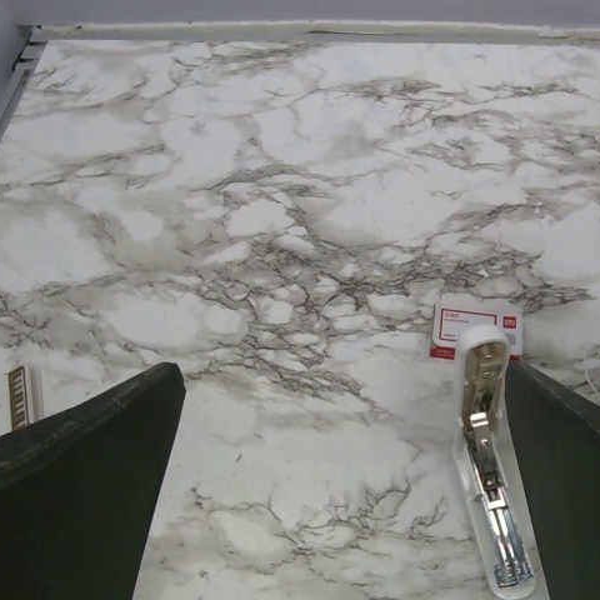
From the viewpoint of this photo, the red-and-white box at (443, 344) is 16.0 inches away.
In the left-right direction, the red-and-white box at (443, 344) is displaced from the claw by 2.5 inches to the right.
